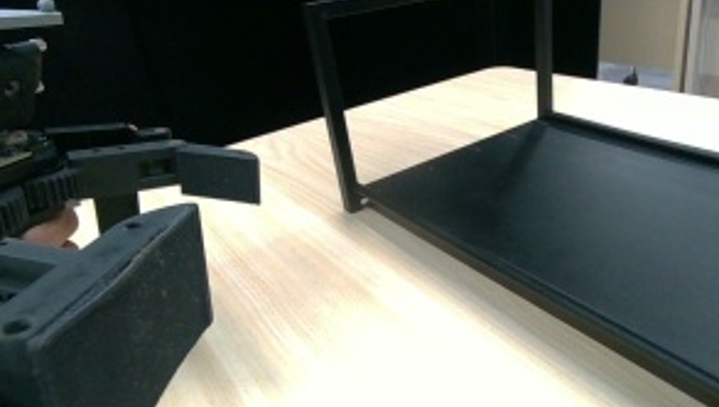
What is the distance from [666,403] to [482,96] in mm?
454

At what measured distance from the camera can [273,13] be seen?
1433mm

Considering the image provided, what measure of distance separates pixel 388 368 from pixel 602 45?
188.6 centimetres

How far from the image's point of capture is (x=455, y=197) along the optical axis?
34.4cm

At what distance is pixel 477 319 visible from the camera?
0.253m

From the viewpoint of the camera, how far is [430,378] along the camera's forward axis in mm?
225

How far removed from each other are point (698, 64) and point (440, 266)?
1.672m

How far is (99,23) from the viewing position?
4.091ft

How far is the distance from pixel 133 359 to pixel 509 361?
0.182 metres

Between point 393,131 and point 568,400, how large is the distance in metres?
0.373

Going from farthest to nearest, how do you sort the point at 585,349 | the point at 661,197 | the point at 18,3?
1. the point at 18,3
2. the point at 661,197
3. the point at 585,349

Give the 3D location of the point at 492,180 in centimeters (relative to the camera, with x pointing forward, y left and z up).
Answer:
(35.9, -9.1, 1.6)

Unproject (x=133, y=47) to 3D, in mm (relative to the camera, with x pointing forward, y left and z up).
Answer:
(1298, 527, 368)

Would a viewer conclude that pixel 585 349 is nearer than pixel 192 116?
Yes

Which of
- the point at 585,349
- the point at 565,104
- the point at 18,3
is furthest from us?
the point at 18,3

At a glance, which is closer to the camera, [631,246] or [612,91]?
[631,246]

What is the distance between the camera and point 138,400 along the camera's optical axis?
7.8cm

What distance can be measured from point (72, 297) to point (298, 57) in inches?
59.31

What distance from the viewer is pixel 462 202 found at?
33.8cm

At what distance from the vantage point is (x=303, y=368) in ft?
0.801

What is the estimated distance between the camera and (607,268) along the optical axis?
249mm

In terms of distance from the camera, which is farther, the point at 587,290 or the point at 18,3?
the point at 18,3

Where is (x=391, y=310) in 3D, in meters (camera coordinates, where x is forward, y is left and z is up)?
(0.271, -0.017, -0.054)
